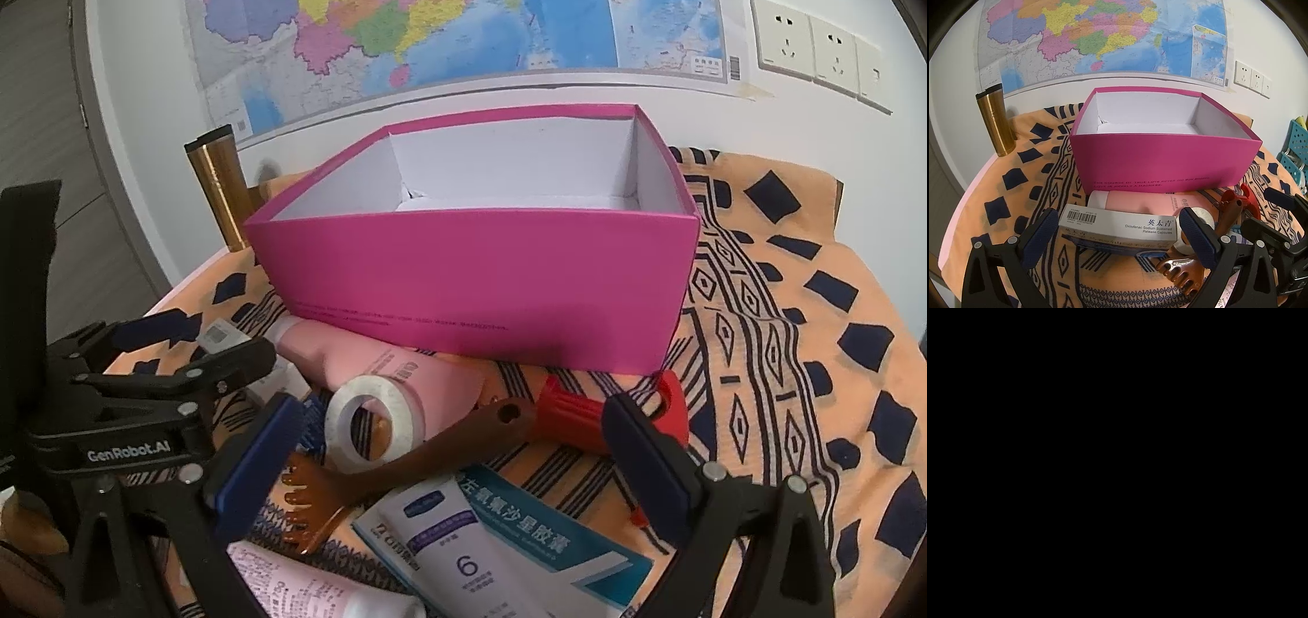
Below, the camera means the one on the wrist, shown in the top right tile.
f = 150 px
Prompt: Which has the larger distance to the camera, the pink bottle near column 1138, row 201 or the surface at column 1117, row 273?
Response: the pink bottle near column 1138, row 201

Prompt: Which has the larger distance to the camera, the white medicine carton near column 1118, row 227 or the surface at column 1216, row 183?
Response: the surface at column 1216, row 183

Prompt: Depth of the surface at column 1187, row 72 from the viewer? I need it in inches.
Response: 13.0in

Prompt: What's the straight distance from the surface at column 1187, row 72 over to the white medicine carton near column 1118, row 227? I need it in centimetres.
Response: 44.2cm

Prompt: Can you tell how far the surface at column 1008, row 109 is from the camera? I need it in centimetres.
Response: 39.9cm

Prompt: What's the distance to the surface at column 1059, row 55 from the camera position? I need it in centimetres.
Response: 30.4cm

